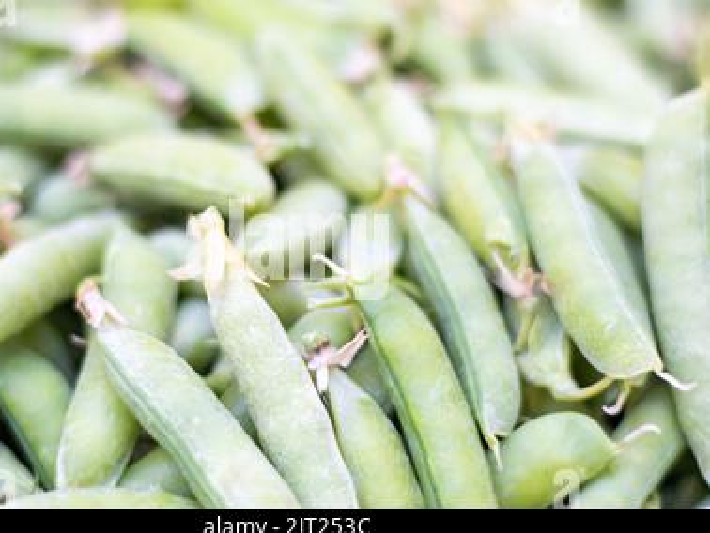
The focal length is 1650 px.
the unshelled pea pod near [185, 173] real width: 2cm
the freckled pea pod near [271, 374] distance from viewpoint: 34cm
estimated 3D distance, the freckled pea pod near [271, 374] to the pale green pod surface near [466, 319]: 5cm
